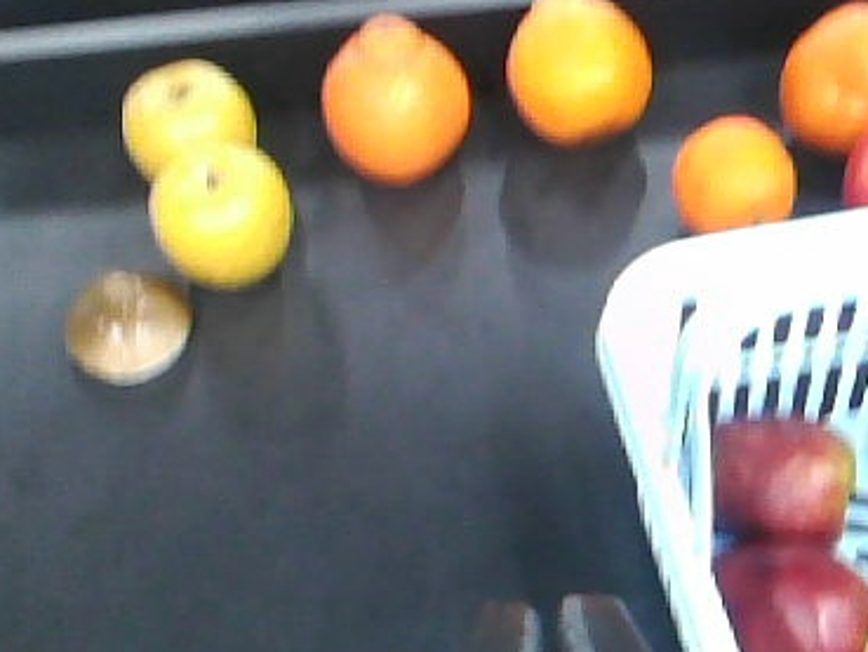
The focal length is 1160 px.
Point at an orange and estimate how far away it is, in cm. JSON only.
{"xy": [396, 92], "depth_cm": 72.1}
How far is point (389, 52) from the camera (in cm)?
72.2
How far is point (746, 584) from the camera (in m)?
0.514
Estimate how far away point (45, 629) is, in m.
0.578
